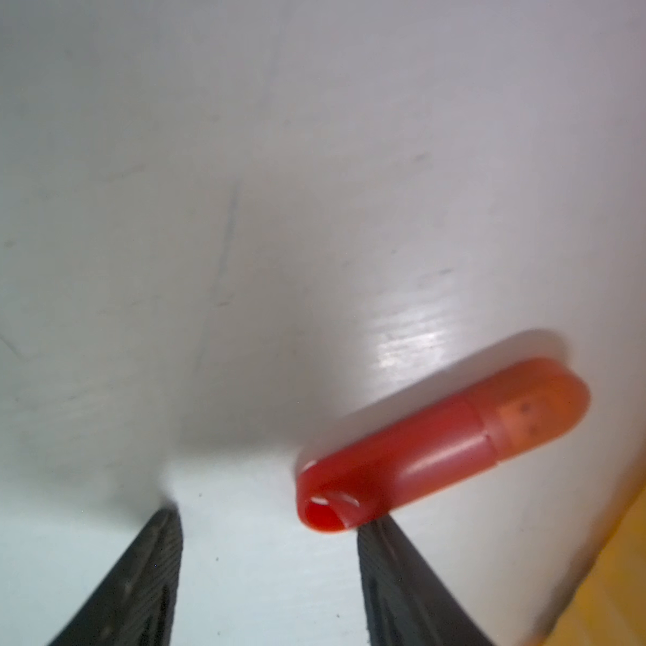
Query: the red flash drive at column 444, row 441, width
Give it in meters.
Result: approx. 0.017 meters
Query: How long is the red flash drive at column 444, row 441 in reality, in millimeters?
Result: approx. 65 millimeters
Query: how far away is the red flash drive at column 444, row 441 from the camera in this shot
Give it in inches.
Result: approx. 3.0 inches
